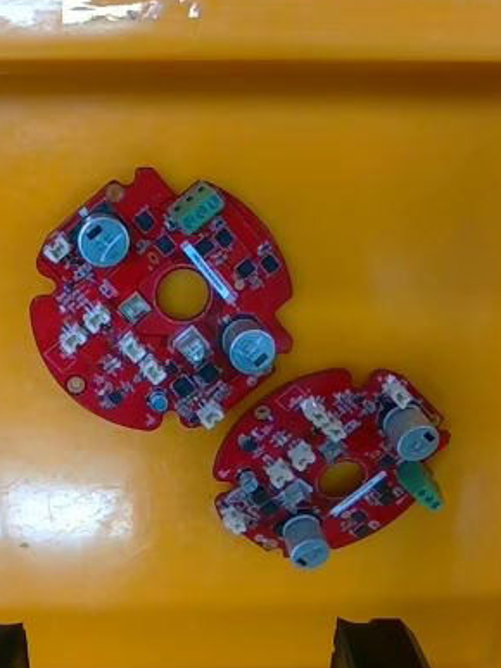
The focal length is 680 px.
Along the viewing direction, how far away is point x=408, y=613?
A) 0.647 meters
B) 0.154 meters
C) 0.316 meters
C) 0.316 meters
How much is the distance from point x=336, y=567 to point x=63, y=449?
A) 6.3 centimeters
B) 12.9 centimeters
B) 12.9 centimeters
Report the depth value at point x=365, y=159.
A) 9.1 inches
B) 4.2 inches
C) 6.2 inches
A) 9.1 inches
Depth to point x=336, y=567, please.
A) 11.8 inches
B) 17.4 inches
A) 11.8 inches
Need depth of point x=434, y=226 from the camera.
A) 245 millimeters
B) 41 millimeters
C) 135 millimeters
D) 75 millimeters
A) 245 millimeters
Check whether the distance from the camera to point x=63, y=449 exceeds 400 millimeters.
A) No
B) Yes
A) No
